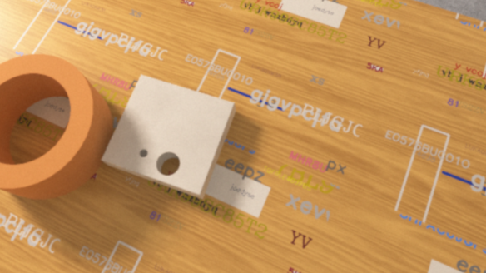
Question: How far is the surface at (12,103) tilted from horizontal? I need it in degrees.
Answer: 90 degrees

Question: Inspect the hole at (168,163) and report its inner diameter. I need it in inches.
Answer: 0.8 inches

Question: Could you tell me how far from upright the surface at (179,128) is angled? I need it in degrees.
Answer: 90 degrees

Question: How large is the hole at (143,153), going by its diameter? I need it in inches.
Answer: 0.3 inches

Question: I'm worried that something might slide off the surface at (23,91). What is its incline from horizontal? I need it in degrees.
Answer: 90 degrees

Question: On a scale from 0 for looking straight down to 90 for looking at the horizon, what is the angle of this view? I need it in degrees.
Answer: 18 degrees

